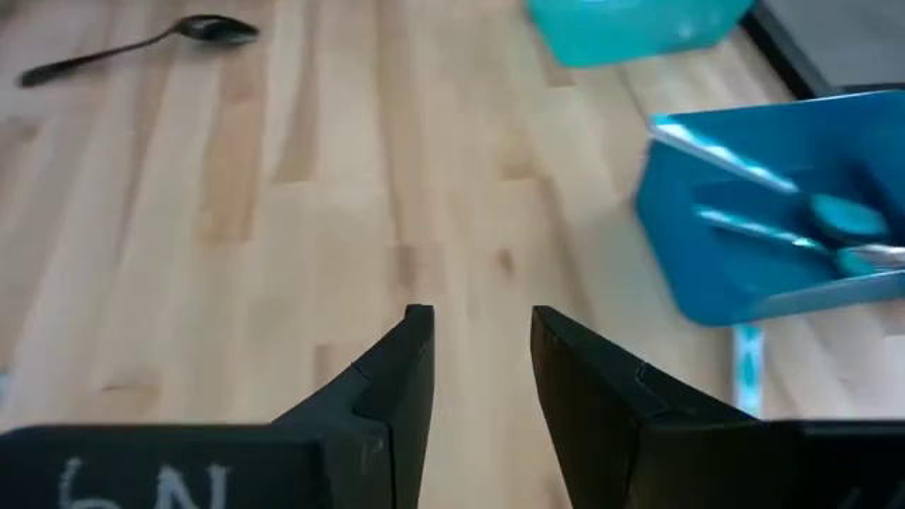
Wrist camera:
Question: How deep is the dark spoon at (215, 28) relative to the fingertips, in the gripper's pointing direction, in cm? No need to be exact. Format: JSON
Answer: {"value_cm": 36}

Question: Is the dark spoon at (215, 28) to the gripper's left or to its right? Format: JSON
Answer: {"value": "left"}

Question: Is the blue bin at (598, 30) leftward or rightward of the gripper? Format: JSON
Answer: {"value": "right"}

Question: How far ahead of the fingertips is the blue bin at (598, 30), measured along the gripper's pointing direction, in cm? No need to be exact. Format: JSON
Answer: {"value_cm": 33}

